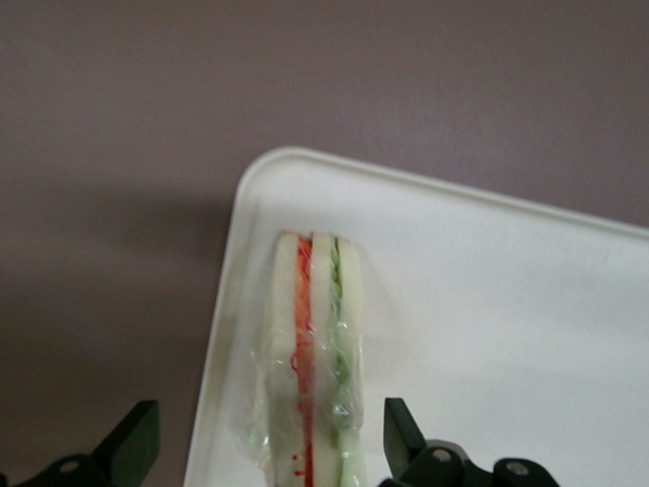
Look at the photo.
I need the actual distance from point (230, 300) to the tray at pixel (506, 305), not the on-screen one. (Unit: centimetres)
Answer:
17.8 centimeters.
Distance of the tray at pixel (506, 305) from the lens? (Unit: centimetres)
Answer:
25.3 centimeters.
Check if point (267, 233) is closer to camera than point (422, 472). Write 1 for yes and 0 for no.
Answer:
0
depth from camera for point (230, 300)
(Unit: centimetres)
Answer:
25.3 centimeters.
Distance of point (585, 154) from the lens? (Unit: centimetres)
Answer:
23.9 centimeters.
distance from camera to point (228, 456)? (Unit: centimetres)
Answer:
26.9 centimeters.
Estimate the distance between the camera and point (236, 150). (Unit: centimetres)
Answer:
24.1 centimeters.
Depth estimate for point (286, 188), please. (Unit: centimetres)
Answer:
24.2 centimeters.
